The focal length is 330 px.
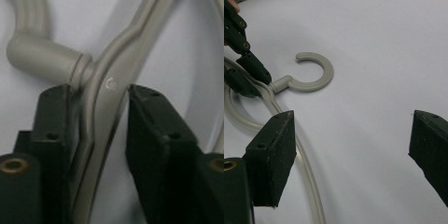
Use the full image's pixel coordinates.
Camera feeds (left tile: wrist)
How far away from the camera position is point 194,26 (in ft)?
0.380

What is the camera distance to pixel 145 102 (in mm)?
85

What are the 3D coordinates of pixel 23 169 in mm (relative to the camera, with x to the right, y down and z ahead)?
(-16, 11, 60)

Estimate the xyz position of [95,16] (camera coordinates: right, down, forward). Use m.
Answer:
(-0.006, -0.035, 0.119)

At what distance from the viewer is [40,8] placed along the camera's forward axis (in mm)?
106

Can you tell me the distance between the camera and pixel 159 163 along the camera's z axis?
7.2 centimetres

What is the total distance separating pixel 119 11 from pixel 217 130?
0.173 ft

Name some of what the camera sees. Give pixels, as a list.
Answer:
- hanger (99, 140)

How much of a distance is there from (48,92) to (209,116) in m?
0.053

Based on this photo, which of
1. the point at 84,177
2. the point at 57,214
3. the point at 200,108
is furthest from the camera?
the point at 200,108

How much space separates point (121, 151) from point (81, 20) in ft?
0.165

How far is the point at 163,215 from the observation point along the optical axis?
2.92 inches

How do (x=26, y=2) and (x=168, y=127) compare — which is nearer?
(x=168, y=127)

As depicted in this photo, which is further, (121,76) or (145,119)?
(121,76)

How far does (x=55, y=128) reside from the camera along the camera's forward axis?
0.234ft

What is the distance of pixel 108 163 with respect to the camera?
0.098 m

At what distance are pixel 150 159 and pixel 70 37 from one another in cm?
5.9

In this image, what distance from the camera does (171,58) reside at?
0.118 m
